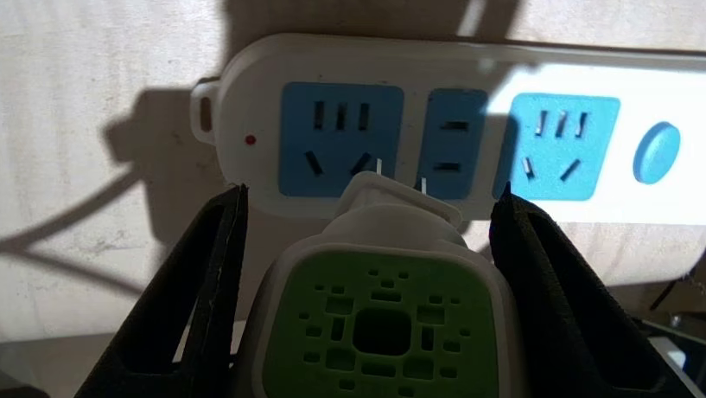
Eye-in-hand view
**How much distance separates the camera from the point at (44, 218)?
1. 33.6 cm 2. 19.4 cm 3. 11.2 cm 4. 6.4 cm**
2.

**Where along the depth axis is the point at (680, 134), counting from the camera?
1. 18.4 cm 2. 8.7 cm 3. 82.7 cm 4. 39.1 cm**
1.

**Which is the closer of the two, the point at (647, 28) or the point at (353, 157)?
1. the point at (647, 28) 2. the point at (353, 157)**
2.

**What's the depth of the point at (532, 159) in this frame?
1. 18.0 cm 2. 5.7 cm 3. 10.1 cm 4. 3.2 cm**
1.

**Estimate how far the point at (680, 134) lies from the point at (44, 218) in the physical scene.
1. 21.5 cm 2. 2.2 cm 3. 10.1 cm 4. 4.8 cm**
1.

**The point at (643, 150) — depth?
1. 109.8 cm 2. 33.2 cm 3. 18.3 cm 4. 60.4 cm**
3.

